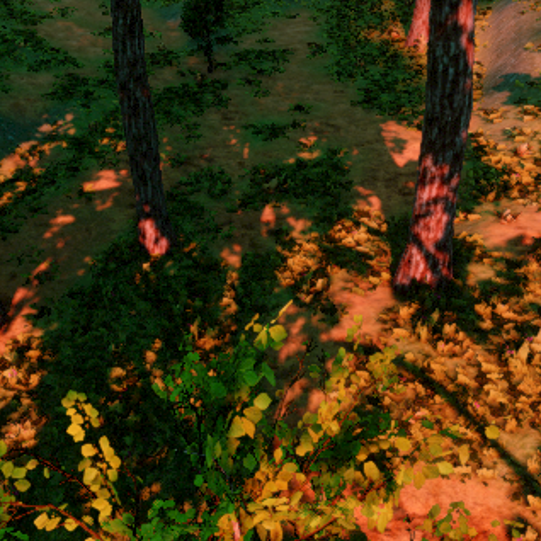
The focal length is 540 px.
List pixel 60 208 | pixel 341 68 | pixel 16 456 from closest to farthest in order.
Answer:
pixel 16 456 < pixel 60 208 < pixel 341 68

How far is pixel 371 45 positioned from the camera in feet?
70.6

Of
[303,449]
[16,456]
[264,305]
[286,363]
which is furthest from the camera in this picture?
[264,305]

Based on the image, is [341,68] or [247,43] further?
[247,43]

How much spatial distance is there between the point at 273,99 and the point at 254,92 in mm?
800

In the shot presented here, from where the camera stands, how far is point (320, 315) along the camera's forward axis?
418 inches

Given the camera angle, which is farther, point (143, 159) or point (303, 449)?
point (143, 159)

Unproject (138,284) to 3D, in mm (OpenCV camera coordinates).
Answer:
(-2737, 306, 11397)

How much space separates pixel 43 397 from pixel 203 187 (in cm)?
711

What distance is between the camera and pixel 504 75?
1715 centimetres

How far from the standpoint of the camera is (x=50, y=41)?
21185 millimetres

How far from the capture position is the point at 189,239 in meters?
12.7

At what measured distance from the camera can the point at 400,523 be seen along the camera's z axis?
7.37 meters

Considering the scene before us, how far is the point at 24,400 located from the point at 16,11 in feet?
66.9

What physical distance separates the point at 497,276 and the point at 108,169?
10.3m

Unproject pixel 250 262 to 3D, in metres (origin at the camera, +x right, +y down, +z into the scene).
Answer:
(-0.42, -0.16, 11.91)

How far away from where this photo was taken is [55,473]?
818cm

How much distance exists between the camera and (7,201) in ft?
44.5

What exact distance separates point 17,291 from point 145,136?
163 inches

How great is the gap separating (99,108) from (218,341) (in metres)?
11.0

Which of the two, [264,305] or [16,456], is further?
[264,305]

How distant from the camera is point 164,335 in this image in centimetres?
1035

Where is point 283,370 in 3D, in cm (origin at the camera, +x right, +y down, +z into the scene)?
(23, 177, 962)
